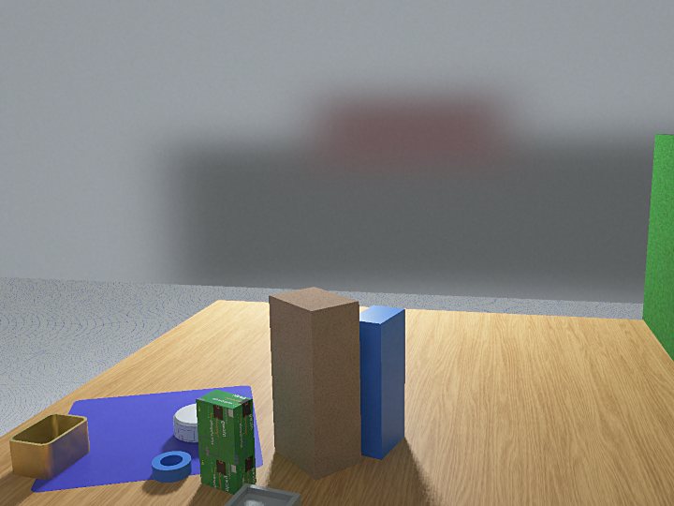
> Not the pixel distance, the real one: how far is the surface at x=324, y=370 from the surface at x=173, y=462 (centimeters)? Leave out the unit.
27.3
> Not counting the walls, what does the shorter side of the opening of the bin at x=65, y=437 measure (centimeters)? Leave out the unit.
6.4
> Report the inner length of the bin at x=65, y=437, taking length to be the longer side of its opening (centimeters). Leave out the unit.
8.9
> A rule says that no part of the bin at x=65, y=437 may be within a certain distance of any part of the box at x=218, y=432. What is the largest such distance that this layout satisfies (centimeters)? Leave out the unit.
21.1
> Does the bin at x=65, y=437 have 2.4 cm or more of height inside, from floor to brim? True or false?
true
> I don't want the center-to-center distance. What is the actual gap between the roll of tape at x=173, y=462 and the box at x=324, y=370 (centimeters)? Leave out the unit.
12.7
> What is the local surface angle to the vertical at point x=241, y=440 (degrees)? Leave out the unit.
0
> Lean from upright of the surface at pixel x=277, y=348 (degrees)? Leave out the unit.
0
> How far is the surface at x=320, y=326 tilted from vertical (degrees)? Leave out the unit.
0
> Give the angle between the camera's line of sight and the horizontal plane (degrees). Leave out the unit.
11
